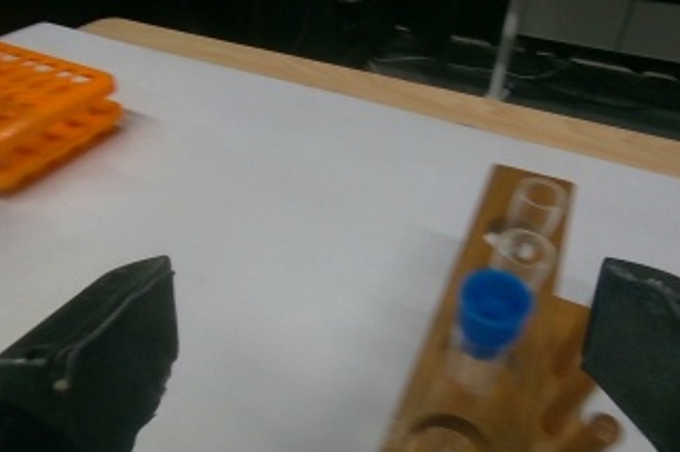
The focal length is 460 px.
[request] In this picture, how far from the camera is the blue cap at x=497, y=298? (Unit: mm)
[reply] ~106 mm
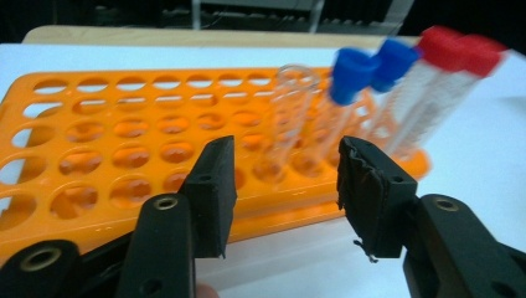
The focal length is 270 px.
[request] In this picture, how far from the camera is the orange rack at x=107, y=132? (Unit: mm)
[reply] ~146 mm
